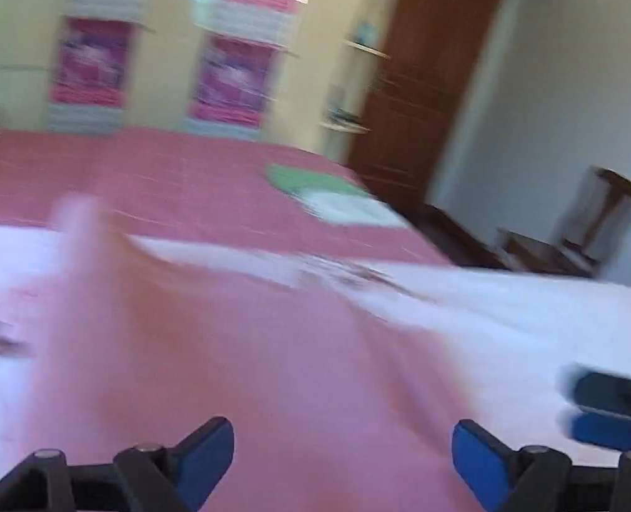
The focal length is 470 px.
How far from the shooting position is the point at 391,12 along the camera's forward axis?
2756 millimetres

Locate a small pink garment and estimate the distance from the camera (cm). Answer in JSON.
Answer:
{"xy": [246, 368], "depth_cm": 23.2}

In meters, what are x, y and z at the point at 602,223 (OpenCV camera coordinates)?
(1.509, -0.215, 2.142)

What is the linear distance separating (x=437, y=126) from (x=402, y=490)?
3384 millimetres

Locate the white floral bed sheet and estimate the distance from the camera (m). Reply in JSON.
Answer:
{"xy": [515, 300], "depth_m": 0.455}

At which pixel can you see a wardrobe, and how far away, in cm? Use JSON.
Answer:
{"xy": [171, 19], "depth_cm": 203.4}

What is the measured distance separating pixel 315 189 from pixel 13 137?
4.034ft

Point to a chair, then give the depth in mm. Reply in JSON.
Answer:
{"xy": [602, 212], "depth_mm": 2147}

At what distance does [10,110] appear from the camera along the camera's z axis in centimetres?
192.9

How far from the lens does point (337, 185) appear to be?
157.0 cm

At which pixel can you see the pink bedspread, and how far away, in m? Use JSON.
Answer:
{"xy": [158, 187], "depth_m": 1.197}

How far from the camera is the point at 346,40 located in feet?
7.753

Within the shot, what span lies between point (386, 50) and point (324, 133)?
74.1 centimetres

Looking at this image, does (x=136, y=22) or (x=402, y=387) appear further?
(x=136, y=22)

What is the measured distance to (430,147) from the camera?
3344 millimetres

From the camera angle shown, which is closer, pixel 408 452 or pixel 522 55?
pixel 408 452

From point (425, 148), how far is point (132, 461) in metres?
3.469

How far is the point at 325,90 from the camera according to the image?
247.4 centimetres

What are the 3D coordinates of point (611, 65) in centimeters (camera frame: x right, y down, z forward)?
(165.1, -116.1, 212.5)

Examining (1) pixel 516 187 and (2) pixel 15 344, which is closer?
(2) pixel 15 344

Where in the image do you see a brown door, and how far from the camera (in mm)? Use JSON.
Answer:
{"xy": [421, 81], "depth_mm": 3075}

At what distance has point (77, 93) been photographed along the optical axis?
2.040 m

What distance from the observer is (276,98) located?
2.411 meters
